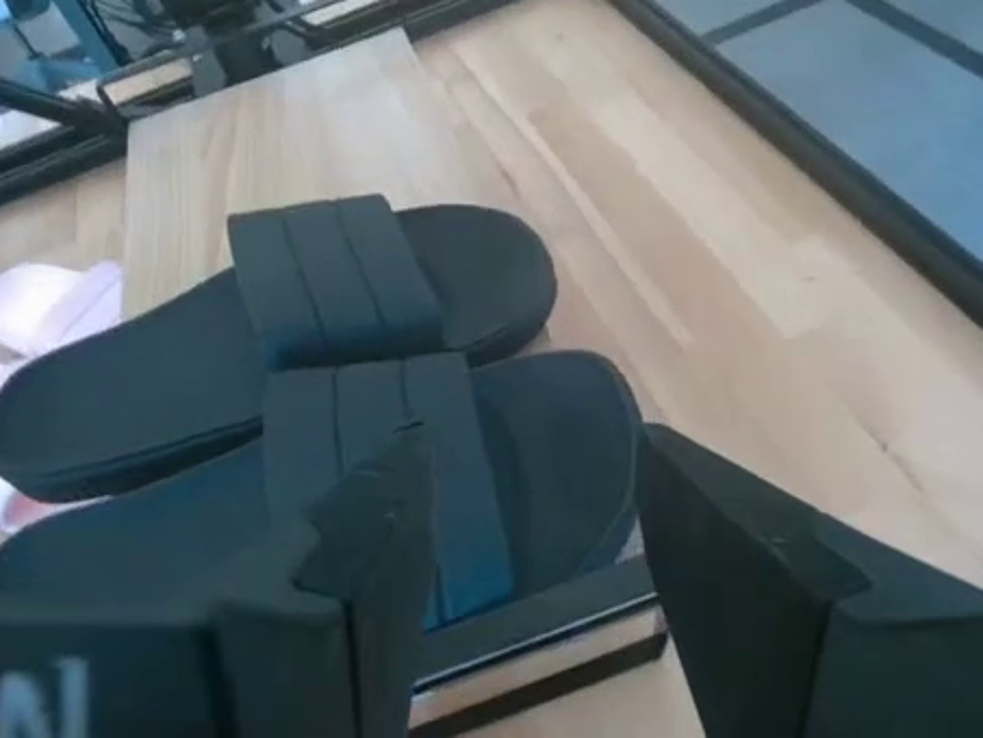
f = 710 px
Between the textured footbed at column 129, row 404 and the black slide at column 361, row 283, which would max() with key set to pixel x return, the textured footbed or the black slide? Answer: The black slide
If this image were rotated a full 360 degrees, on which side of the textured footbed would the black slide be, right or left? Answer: Right
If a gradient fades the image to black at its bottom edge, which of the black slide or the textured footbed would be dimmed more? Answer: The textured footbed
